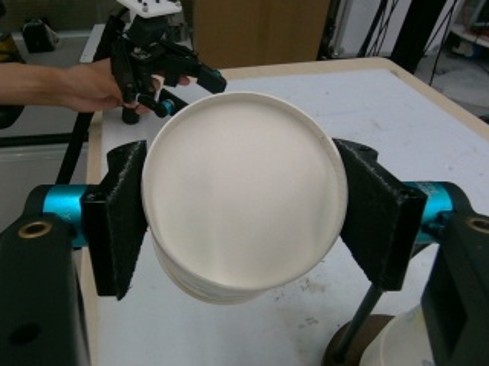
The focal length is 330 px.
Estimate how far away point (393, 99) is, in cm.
52.3
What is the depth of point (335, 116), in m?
0.483
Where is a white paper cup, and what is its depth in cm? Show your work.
Pixel: (245, 186)
Edges: (202, 99), (282, 284)
Size in pixels = √((282 − 202)² + (284 − 99)²) = 202 px
Physical size ≈ 5.6 cm
Depth = focal length × physical size ÷ size in pixels = 330 × 5.6 ÷ 202 = 9.1 cm
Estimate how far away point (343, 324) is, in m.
0.258
